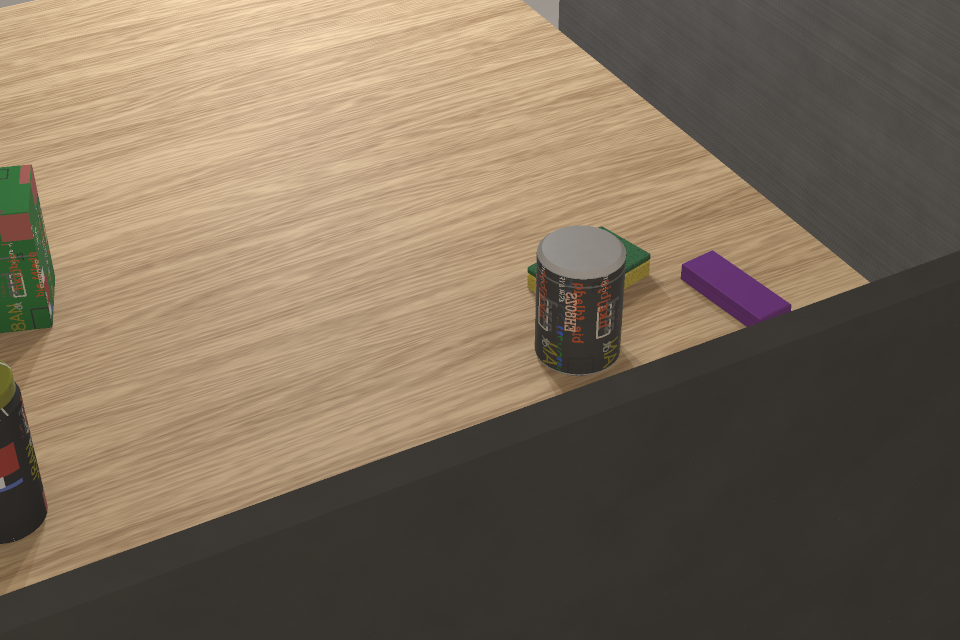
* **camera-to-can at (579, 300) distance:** 1.30 metres.
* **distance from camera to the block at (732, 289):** 1.42 metres.
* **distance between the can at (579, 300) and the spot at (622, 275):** 0.04 metres.
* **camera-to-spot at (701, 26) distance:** 2.01 metres.
